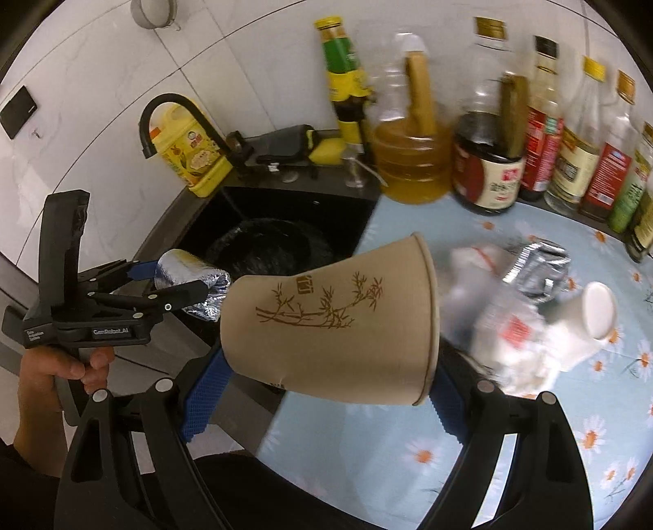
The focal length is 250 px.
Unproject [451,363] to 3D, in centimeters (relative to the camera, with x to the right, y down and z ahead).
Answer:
(4.9, 3.5, 8.2)

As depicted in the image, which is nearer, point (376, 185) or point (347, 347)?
point (347, 347)

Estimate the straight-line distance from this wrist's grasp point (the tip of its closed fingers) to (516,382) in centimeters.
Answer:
16.6

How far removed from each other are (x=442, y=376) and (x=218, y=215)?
1.975 ft

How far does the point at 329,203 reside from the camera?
42.5 centimetres

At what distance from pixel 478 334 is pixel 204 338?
361 millimetres

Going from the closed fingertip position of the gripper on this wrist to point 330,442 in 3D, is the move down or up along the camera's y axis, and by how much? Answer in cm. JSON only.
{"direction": "down", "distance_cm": 14.5}

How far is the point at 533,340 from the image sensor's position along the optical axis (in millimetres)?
122

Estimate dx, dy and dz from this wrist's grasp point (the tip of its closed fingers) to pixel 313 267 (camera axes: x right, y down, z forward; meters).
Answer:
(-0.017, -0.041, 0.276)

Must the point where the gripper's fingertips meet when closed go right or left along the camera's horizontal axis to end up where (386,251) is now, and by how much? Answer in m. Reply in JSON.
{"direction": "right", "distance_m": 0.022}

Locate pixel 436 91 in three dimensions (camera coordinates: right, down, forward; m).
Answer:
(0.134, -0.212, 0.218)

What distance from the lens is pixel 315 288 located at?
0.299ft

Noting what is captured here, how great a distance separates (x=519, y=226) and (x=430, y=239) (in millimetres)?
139

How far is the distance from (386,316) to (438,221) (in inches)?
10.98

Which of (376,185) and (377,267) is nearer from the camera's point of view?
(377,267)

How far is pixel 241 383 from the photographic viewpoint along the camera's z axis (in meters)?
0.286

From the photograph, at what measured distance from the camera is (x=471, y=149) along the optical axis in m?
0.229

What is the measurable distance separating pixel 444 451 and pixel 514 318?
0.154 meters

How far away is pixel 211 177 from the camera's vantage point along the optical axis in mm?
535

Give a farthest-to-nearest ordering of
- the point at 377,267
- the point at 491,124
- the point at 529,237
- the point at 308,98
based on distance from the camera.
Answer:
the point at 308,98 → the point at 529,237 → the point at 491,124 → the point at 377,267

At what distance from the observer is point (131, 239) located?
0.467 m

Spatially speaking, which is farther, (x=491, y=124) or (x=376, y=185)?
(x=376, y=185)

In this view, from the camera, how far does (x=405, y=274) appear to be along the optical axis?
0.277ft

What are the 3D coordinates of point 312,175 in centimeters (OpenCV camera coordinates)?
(-2.2, -17.9, 45.0)

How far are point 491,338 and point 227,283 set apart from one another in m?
0.211

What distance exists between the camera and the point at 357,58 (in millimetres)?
254

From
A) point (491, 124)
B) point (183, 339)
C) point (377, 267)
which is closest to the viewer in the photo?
point (377, 267)
